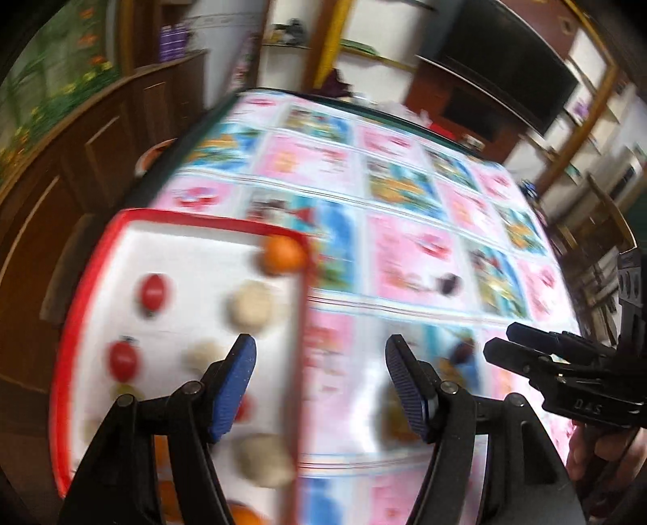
Estimate the camera's range to the spot at [293, 77]. -> approximately 43.5 inches
quick q: the spot at [269, 101] under 40 inches from the cam? -> yes
How far back from the lens is the spot at [491, 231]? -> approximately 14.1 inches
What's the depth of the spot at [534, 286] in this frame? -> approximately 12.4 inches
depth from camera for the spot at [196, 94] -> approximately 41.4 inches
The spot at [234, 355] or the spot at [258, 136], farther from camera? -> the spot at [258, 136]
Report the point-to-point distance between the spot at [534, 286] and the spot at [258, 136]. -> approximately 20.5 inches
